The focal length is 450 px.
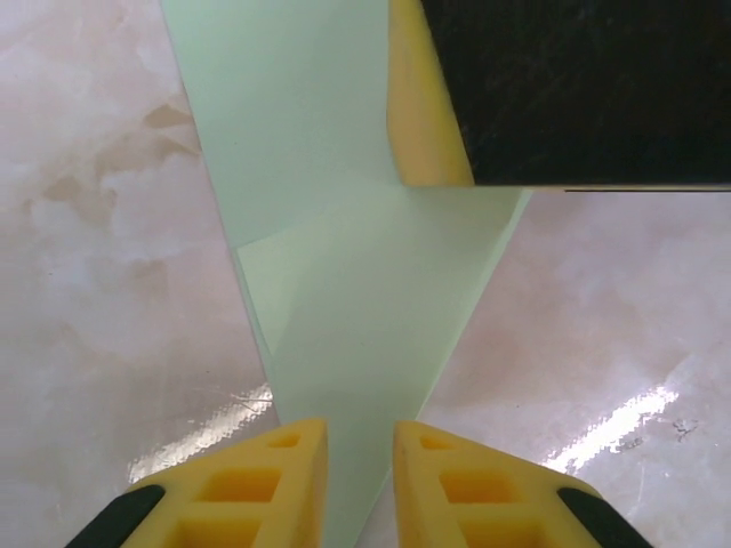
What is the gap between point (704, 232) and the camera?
5.29 inches

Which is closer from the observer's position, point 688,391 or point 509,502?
point 509,502

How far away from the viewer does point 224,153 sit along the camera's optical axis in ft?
0.443

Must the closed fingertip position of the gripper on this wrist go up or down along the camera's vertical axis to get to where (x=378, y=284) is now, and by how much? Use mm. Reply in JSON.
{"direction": "up", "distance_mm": 32}

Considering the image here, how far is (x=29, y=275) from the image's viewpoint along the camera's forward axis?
0.129 m

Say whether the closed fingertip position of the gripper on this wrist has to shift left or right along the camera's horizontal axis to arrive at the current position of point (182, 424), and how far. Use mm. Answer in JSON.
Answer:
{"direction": "left", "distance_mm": 50}

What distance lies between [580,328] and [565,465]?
1.52 inches

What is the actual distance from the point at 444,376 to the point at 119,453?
0.093 m

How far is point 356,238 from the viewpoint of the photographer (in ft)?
0.434

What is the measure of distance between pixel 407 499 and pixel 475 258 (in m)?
0.076

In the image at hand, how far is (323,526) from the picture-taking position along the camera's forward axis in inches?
4.75

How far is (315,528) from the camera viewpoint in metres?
0.079

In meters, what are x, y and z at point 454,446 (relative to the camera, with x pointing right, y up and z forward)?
(0.017, -0.029, 0.077)

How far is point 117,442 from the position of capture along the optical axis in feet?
0.403

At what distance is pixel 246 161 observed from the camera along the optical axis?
0.135 m

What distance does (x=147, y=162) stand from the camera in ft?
0.439

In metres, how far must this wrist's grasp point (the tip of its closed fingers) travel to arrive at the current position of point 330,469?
0.035

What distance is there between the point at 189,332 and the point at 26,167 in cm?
7.1

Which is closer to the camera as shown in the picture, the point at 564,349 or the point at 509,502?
the point at 509,502

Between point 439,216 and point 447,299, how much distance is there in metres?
0.025

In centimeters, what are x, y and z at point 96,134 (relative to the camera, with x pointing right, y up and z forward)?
(-7.9, 4.4, 13.5)

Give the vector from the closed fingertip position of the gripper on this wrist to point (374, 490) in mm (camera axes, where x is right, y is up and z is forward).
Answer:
(4, -24, 28)

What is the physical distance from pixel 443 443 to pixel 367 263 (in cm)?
6.3

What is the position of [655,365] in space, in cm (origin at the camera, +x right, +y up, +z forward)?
(8.6, -2.5, 12.8)
